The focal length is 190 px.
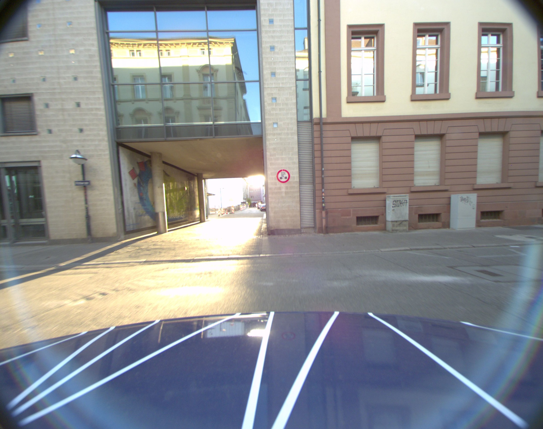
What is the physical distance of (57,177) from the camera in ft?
25.0

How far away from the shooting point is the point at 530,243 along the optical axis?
20.5 ft

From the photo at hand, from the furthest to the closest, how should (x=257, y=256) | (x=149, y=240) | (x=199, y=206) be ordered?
(x=199, y=206), (x=149, y=240), (x=257, y=256)

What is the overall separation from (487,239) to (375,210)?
12.5ft

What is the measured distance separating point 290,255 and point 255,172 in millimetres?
11495

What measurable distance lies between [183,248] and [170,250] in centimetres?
42

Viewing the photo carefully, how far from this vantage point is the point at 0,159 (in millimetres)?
7556

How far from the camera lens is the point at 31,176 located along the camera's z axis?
9068mm

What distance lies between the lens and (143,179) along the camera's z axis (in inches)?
381

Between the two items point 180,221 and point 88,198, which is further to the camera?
point 180,221

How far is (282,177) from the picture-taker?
308 inches

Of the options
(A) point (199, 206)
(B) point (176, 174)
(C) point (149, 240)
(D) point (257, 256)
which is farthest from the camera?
(A) point (199, 206)

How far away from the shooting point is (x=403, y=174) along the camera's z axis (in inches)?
314

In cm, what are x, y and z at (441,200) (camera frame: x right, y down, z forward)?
(717, -67, 811)

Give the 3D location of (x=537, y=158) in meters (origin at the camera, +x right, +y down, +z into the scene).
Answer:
(11.25, -2.45, 8.09)

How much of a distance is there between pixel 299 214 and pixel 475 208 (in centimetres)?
713

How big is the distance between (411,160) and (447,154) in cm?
152

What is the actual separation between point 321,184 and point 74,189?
32.1ft

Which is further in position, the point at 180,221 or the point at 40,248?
the point at 180,221

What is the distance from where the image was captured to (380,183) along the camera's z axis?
26.9 feet

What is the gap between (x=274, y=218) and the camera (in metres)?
8.21

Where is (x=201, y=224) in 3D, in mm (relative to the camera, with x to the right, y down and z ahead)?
(-5988, 637, 15943)
